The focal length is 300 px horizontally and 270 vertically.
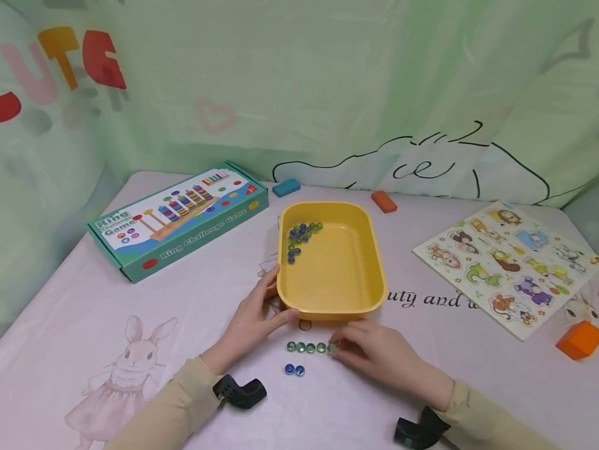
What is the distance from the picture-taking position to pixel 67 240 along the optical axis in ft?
1.754

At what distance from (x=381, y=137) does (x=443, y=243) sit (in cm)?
25.7

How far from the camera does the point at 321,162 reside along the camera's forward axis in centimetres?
63.8

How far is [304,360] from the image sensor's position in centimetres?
42.4

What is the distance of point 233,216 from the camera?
0.586m

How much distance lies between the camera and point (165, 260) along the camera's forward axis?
519mm

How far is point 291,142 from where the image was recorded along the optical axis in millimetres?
603

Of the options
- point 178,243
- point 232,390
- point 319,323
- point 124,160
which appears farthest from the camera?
point 124,160

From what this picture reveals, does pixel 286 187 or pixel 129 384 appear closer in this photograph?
pixel 129 384

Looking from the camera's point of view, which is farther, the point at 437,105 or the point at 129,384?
the point at 437,105

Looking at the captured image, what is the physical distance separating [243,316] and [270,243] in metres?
0.201

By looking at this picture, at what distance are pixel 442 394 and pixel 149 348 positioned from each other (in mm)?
390

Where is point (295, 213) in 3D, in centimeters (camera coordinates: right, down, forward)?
(-0.8, -2.6, 58.0)

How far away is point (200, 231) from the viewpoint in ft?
1.788

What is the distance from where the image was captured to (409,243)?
590 mm

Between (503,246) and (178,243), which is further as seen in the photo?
(503,246)

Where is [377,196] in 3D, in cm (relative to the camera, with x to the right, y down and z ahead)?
(17.4, -7.0, 67.1)

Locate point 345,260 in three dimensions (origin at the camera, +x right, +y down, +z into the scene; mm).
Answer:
(85, 72, 548)

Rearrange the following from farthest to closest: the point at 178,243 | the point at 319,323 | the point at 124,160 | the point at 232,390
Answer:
the point at 124,160
the point at 178,243
the point at 319,323
the point at 232,390

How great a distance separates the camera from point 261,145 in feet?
2.038

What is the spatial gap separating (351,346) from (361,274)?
146 mm

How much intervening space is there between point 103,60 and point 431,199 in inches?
28.72

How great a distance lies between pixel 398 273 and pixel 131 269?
45.8 centimetres
